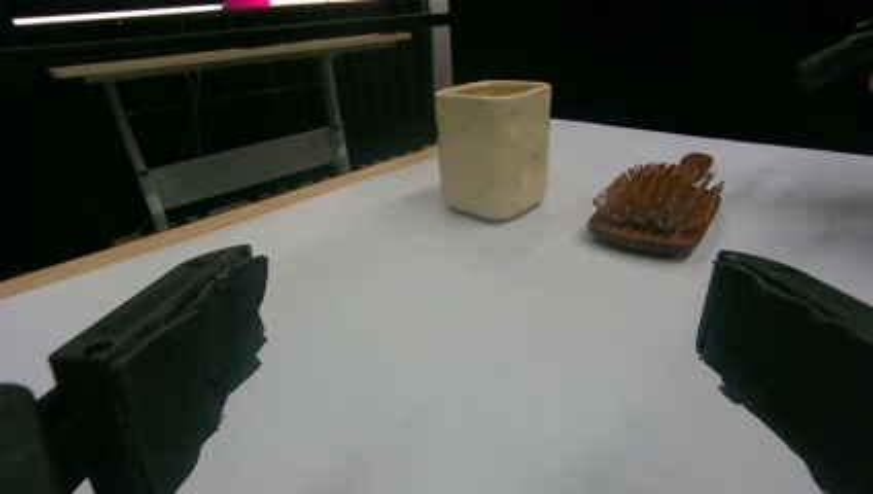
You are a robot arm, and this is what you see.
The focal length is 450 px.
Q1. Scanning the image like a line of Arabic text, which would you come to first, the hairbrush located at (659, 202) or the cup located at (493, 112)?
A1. The hairbrush

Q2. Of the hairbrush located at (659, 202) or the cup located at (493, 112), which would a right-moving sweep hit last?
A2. The hairbrush

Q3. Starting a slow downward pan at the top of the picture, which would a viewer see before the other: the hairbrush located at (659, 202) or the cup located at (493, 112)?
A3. The cup

